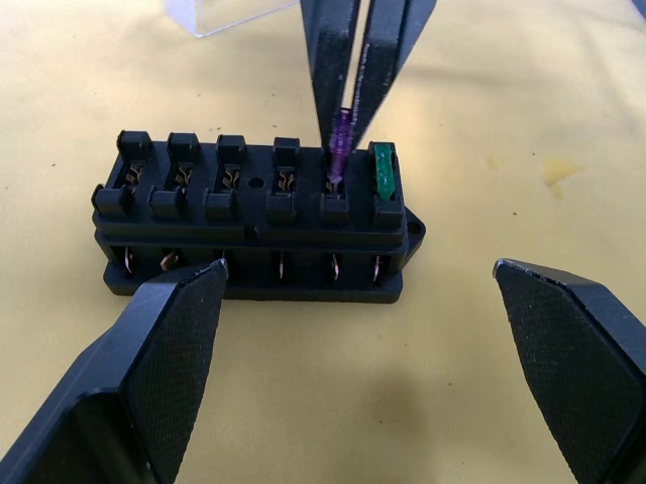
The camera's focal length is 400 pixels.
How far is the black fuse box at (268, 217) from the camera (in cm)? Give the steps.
Real span: about 10.2 cm
Opposite edges: (94, 211), (422, 223)
Span in the image = sqrt((422 - 94)^2 + (223 - 211)^2) = 328 px
Depth = focal length * real span / span in the image = 400 * 10.2 / 328 = 12.4 cm
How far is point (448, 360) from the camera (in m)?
0.119
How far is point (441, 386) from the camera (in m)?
0.114
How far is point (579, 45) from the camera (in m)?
0.230
